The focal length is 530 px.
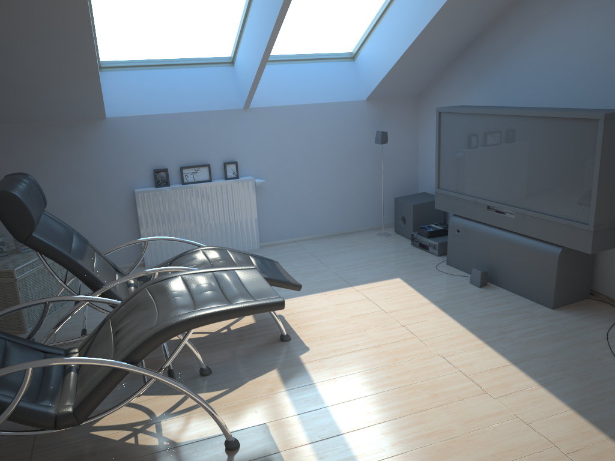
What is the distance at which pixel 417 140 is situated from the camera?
6.25 meters

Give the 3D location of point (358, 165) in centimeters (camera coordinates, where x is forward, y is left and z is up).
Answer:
(606, -58, 74)

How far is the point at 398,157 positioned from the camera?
6.22m

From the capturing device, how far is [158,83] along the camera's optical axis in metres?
5.28

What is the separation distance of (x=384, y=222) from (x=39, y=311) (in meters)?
3.79

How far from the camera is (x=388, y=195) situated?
6294 millimetres

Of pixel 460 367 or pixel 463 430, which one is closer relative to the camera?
pixel 463 430

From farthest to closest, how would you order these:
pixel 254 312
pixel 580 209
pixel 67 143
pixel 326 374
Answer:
pixel 67 143 > pixel 580 209 > pixel 326 374 > pixel 254 312

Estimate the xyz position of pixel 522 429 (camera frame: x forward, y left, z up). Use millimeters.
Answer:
(2679, -1080, -1001)

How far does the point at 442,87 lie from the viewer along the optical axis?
568 cm

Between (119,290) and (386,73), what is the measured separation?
3379 mm

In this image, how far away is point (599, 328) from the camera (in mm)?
3669

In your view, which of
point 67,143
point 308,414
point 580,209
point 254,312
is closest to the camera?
point 254,312

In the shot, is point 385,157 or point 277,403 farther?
point 385,157

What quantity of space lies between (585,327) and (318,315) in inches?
74.3

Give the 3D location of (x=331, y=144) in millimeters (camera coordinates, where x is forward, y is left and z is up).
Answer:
(5887, -262, 953)

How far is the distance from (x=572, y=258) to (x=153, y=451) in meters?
3.15

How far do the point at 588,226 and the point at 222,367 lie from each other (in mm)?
2636

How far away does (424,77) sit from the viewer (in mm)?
5658

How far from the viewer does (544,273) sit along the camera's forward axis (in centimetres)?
401

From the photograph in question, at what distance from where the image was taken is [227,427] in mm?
2631

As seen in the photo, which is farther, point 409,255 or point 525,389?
point 409,255

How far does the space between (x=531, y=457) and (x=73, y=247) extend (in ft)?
9.76
